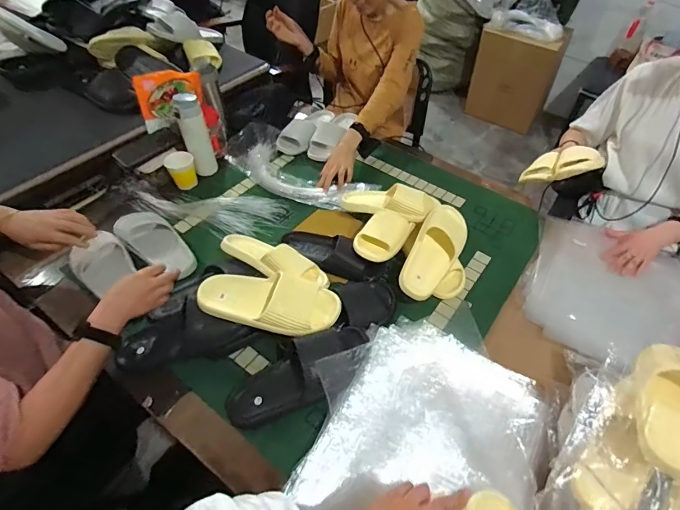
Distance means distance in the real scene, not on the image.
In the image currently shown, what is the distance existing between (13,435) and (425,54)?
7.511 ft

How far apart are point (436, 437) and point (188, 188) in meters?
0.889

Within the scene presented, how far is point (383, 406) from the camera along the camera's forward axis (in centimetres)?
71.0

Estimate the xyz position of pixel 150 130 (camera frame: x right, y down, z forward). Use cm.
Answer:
(-48.9, -33.1, 112.4)

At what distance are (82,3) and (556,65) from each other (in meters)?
1.948

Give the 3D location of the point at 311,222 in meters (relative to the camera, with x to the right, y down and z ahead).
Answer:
(-0.064, -0.083, 1.040)

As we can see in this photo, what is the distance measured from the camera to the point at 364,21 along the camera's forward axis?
4.006 ft

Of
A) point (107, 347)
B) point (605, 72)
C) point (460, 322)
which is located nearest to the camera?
point (107, 347)

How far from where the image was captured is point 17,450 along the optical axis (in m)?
0.654

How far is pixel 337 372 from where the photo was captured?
0.716 m

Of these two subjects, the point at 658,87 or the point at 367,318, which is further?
the point at 658,87

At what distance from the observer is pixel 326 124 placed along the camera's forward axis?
3.924 ft

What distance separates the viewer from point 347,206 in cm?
99.3

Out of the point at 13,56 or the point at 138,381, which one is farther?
the point at 13,56

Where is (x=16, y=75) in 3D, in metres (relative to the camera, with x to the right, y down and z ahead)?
(-0.892, -0.505, 1.236)

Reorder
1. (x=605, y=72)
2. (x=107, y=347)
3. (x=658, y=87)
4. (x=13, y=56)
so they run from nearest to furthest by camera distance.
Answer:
1. (x=107, y=347)
2. (x=658, y=87)
3. (x=13, y=56)
4. (x=605, y=72)

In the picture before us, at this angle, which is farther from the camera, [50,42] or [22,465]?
[50,42]

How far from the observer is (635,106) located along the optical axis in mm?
993

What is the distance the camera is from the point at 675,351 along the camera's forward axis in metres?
0.574

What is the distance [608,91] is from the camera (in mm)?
1063

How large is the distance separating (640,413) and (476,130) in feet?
6.464

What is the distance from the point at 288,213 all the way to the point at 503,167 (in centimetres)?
149.2

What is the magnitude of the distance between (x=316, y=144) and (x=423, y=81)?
486 mm
